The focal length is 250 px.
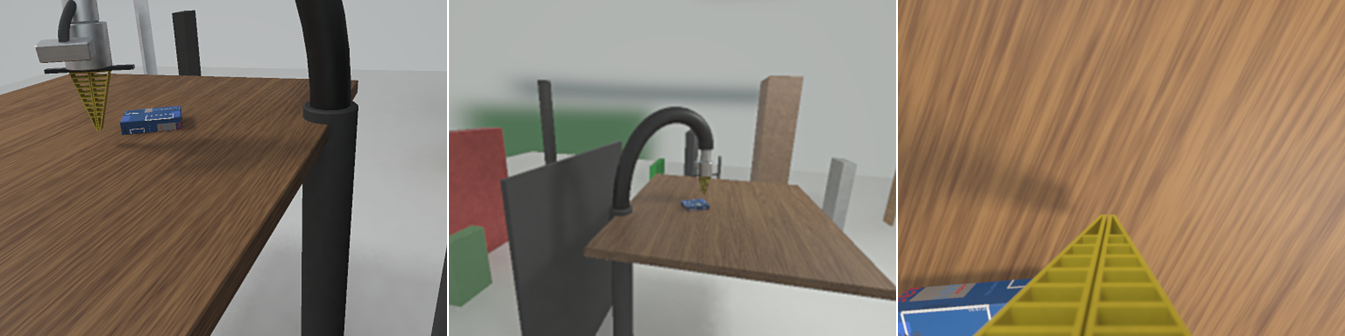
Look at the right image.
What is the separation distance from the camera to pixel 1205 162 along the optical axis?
0.140 m

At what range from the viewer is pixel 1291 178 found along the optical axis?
0.464 ft

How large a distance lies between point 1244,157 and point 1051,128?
108mm

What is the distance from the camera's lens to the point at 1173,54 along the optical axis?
130mm

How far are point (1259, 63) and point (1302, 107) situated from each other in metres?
0.034

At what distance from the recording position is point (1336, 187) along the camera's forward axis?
0.142 meters

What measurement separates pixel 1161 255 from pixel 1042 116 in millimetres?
104

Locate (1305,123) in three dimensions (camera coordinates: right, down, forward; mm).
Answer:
(101, -24, 136)

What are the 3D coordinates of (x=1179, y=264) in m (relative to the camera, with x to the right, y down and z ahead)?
(0.035, 0.058, 0.150)

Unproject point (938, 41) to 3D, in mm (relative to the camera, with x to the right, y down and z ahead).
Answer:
(-94, -65, 129)

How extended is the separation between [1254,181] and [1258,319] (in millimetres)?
89

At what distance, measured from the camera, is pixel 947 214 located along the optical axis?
145 millimetres

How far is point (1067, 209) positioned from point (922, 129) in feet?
0.293

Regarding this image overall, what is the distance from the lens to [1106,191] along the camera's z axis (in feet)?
0.469

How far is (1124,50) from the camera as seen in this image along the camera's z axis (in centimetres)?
13.0

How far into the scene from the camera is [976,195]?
143 millimetres

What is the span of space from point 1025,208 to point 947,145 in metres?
0.054

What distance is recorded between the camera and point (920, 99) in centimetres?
13.4
